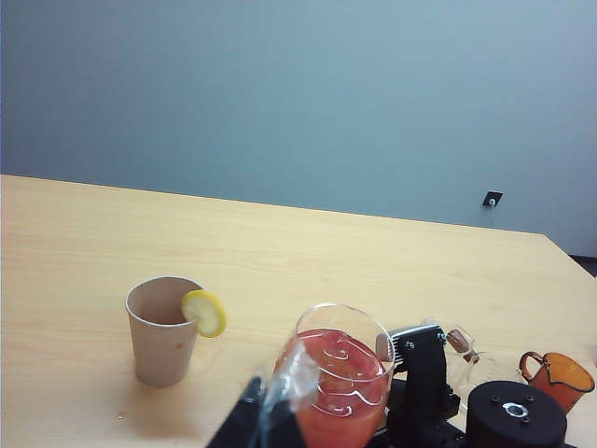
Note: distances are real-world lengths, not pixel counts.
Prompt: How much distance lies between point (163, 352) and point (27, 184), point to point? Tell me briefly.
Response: Around 19.1 inches, point to point.

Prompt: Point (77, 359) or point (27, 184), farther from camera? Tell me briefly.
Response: Farther: point (27, 184)

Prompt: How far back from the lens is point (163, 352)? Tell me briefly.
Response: Approximately 15.9 inches.

